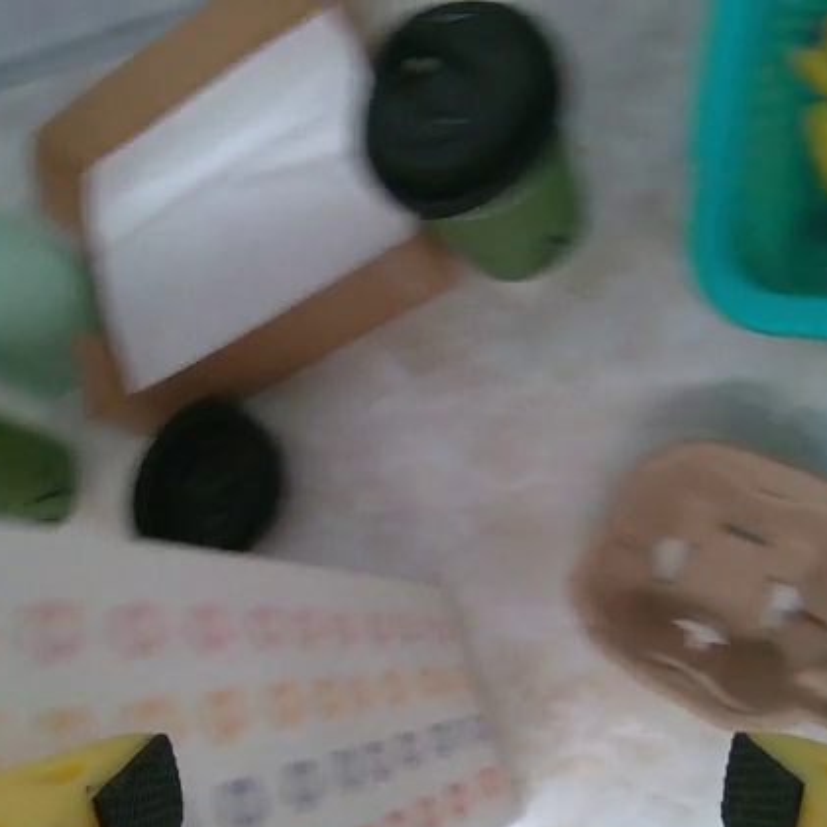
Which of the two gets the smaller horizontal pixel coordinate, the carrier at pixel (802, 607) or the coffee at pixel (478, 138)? the coffee
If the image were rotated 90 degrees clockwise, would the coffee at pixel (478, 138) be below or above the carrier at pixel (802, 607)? above
